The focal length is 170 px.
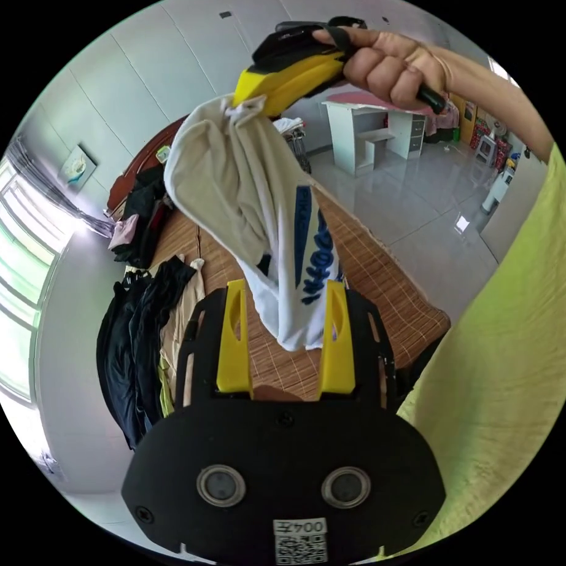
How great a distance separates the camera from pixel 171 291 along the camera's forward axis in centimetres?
84.3

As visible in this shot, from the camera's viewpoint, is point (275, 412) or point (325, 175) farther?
point (325, 175)

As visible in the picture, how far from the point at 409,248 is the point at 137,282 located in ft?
7.177

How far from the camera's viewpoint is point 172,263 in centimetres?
96.0

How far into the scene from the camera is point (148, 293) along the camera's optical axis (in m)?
0.833

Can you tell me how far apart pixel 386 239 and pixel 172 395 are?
5.980 feet

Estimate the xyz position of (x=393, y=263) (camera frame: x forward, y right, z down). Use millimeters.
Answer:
(618, 452, -83)

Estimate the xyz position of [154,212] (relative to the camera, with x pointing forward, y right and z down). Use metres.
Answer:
(1.271, -1.199, -0.656)

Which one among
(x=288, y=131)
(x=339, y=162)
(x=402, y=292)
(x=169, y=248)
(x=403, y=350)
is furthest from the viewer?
(x=339, y=162)

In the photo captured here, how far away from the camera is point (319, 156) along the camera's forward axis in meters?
2.146

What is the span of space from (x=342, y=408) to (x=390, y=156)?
302.2 cm

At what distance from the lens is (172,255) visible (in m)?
1.100

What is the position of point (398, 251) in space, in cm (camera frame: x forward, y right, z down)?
(123.6, 95.7, -26.1)

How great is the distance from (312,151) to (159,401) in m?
3.189

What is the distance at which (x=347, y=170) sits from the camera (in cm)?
181.4

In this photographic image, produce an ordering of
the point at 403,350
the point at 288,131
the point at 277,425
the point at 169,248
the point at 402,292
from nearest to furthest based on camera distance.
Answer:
1. the point at 277,425
2. the point at 403,350
3. the point at 402,292
4. the point at 169,248
5. the point at 288,131

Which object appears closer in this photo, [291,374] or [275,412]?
[275,412]

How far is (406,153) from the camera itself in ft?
5.458

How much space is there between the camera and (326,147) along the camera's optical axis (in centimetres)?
215.6

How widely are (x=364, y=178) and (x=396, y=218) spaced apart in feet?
2.412

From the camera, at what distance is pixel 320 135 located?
6.442ft

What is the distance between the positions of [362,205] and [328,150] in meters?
1.426

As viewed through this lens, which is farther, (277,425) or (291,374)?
(291,374)
